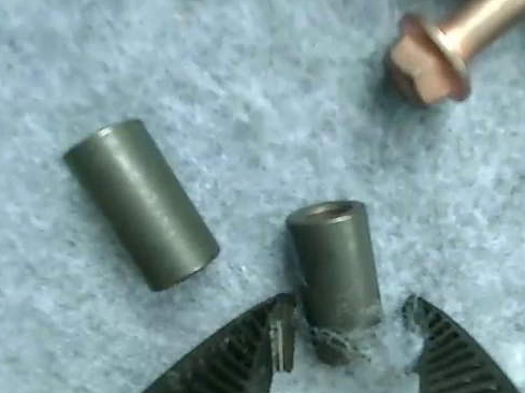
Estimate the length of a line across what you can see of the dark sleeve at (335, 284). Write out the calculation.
Physical size ≈ 3.6 cm
Endpoints: (322, 202), (348, 362)
Size in the image = √((348 - 322)² + (362 - 202)²) = 162 px
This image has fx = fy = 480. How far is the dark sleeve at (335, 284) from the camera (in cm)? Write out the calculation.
Depth = focal length × physical size / size in the image = 480 × 3.6 / 162 = 10.7 cm
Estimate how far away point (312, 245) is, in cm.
9.8
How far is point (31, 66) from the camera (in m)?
0.10
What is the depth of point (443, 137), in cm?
10.9
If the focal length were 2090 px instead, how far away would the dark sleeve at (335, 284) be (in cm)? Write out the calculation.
Depth = focal length × physical size / size in the image = 2090 × 3.6 / 162 = 46.4 cm
